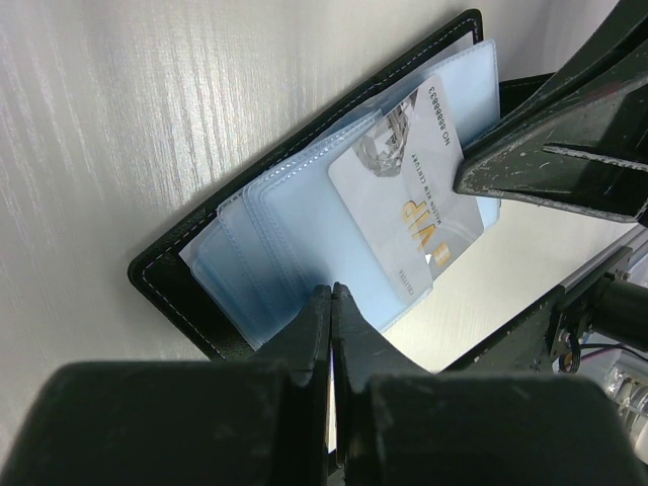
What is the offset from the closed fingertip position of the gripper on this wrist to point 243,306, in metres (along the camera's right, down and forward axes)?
(-0.029, 0.001, -0.020)

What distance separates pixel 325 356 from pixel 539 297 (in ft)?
1.03

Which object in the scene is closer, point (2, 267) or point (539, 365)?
point (2, 267)

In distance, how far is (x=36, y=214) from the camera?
9.0 centimetres

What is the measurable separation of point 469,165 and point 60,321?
0.15m

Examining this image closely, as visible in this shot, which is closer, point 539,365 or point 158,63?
point 158,63

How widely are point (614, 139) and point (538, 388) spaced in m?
0.17

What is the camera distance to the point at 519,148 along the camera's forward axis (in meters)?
0.15

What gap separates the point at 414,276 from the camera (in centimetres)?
17.3

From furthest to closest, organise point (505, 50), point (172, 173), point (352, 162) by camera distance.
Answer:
point (505, 50) > point (352, 162) > point (172, 173)

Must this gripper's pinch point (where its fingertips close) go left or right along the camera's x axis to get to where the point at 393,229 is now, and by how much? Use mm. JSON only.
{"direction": "right", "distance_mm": 24}

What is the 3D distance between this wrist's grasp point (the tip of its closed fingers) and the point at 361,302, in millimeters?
18

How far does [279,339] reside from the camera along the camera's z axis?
92 millimetres

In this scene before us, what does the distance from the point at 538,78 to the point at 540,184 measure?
0.168ft

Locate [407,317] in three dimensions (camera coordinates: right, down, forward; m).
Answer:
(0.041, 0.039, 0.209)

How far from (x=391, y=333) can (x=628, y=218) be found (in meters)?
0.12

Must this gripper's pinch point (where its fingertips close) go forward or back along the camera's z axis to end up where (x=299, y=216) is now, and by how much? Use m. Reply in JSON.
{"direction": "back", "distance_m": 0.019}

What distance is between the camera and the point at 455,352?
10.42 inches

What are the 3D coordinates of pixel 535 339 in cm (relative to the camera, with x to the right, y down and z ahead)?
(18.6, 8.7, 35.5)

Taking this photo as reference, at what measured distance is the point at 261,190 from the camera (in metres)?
0.12

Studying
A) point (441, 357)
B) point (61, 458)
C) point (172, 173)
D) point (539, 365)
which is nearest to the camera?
point (61, 458)

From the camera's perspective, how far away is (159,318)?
11.8 cm

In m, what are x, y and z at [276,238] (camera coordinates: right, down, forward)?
(-0.017, -0.002, 0.129)

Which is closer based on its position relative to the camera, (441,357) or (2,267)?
(2,267)

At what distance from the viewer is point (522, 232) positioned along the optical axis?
270mm

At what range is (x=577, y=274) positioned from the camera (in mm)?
383
